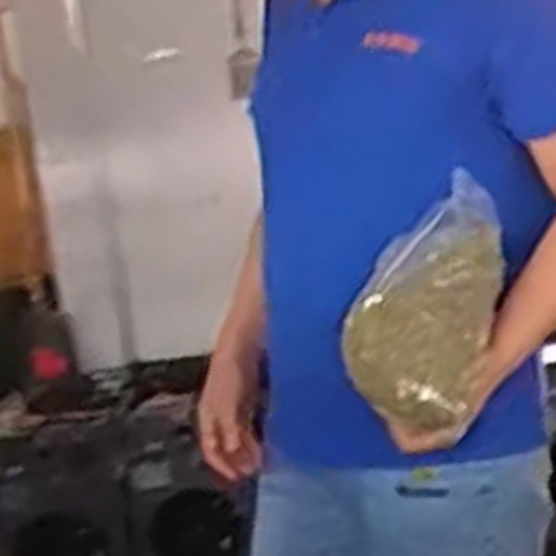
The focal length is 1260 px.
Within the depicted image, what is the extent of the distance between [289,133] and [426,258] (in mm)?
230

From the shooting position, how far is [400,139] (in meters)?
1.306

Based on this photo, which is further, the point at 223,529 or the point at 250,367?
the point at 223,529

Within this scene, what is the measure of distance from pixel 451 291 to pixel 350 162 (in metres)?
0.217

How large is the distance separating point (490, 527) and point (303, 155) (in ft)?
1.466

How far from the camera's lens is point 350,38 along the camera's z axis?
1290mm

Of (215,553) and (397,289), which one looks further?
(215,553)

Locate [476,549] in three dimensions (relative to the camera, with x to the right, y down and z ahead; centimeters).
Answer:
(21.4, 29.3, 134.2)

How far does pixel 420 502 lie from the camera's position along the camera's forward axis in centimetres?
133.3

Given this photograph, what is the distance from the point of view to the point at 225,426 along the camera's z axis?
1466 mm

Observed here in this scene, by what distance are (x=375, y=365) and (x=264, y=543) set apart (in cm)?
38.5

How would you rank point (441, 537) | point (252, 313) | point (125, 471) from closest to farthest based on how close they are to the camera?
point (441, 537), point (252, 313), point (125, 471)

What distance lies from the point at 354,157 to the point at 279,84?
11.4 cm

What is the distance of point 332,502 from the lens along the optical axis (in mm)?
1391

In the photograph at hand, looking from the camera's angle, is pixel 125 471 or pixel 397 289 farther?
pixel 125 471

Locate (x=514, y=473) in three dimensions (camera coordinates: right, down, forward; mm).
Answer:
(249, 207, 1313)

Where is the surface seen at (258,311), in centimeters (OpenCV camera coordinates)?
(-2.2, 3.9, 148.0)

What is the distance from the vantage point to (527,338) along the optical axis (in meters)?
1.221

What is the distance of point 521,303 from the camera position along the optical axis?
121.5cm

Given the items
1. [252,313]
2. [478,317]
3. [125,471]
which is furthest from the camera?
[125,471]

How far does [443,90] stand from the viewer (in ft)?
4.122

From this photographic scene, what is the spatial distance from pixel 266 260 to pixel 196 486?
1.388 metres

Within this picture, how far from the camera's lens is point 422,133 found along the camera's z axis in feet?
4.229
